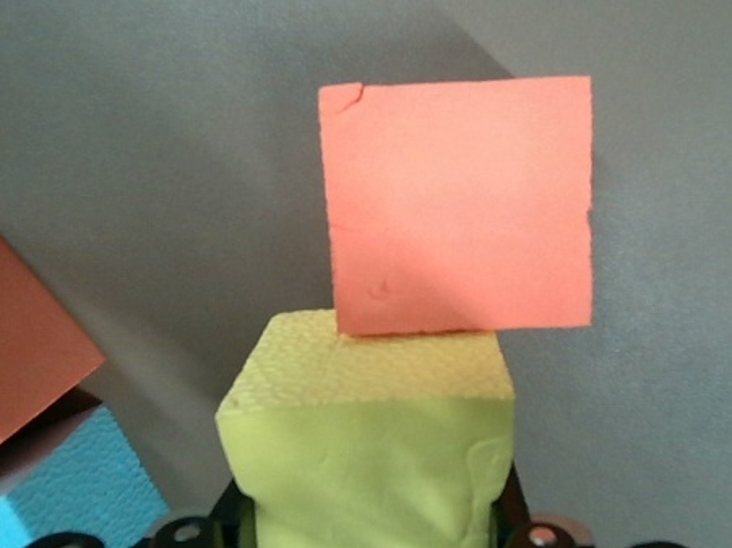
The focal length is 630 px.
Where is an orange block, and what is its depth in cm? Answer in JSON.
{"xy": [456, 208], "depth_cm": 14.6}
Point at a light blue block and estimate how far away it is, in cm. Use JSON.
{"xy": [10, 526], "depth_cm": 16.1}
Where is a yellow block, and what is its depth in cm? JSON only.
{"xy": [367, 475], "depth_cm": 12.5}
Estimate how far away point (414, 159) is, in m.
0.143
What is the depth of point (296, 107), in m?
0.198
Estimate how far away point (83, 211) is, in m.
0.202
